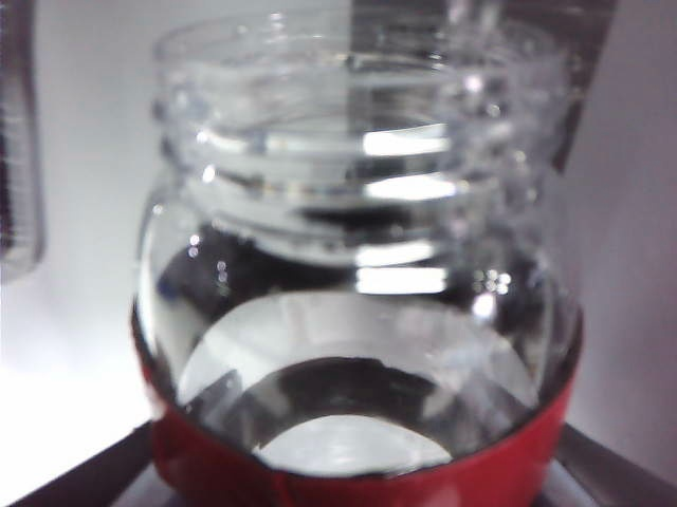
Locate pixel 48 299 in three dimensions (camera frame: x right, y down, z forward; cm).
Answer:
(-11.8, 1.9, 19.2)

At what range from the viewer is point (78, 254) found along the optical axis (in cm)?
21.4

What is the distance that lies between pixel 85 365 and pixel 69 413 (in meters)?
0.026

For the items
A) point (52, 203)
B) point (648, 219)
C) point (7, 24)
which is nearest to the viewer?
point (7, 24)

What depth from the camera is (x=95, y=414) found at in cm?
20.7

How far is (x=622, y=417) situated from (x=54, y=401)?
0.975ft

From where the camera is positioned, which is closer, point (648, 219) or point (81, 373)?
point (81, 373)

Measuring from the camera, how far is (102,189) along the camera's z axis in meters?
0.229

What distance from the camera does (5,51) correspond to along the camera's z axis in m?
0.185

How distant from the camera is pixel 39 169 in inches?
8.23

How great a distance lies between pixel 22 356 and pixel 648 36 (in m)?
0.315

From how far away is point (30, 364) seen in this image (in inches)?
7.58

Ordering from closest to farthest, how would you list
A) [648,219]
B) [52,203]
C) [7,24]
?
[7,24], [52,203], [648,219]

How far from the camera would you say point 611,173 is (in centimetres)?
25.8

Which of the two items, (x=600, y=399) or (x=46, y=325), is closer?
(x=46, y=325)

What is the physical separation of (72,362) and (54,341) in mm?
12

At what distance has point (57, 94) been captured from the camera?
207 mm

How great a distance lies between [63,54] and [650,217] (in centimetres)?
29.7

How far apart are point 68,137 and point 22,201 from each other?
0.111 ft

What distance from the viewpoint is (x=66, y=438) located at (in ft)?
0.702

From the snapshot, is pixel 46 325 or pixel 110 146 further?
pixel 110 146

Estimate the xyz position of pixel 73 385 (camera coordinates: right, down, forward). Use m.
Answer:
(-0.113, 0.055, 0.202)

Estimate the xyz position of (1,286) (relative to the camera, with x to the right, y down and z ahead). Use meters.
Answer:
(-0.126, 0.013, 0.177)
